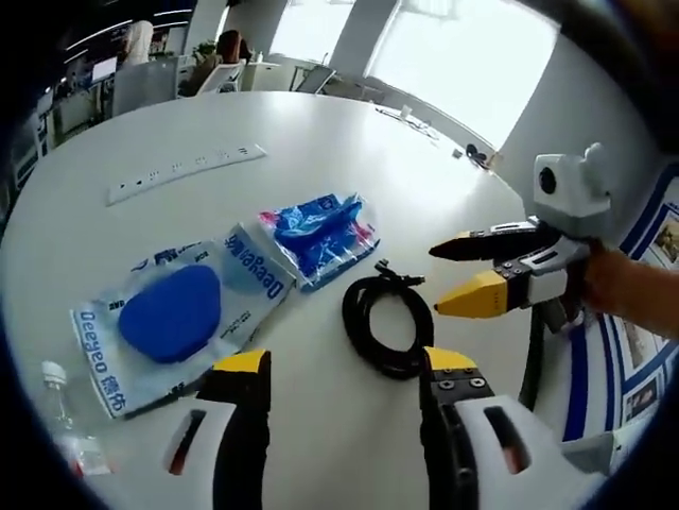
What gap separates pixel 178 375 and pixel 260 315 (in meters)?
0.087

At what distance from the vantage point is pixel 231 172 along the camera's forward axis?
0.298m

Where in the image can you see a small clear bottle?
(62, 401)

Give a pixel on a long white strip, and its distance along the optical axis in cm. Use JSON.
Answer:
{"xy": [183, 170], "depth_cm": 26.4}

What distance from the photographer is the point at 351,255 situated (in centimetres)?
25.8

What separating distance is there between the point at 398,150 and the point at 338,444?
0.711 metres

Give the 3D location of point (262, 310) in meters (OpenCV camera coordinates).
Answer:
(-0.066, 0.046, 0.167)

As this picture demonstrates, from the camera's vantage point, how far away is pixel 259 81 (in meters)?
2.216

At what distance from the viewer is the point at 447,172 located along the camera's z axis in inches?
26.62

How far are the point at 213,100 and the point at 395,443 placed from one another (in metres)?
0.927

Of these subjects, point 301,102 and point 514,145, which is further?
point 514,145

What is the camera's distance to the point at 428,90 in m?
1.749

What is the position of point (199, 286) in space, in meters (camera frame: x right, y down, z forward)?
(-0.129, 0.029, 0.166)

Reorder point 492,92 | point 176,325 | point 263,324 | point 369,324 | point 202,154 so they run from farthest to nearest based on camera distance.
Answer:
point 492,92
point 202,154
point 369,324
point 263,324
point 176,325

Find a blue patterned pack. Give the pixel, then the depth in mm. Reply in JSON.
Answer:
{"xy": [318, 234], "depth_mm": 240}

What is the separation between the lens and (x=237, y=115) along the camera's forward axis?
1.525ft

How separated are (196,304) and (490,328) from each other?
1.188ft

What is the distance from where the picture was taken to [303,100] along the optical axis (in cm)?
75.8

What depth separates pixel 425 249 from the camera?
331mm
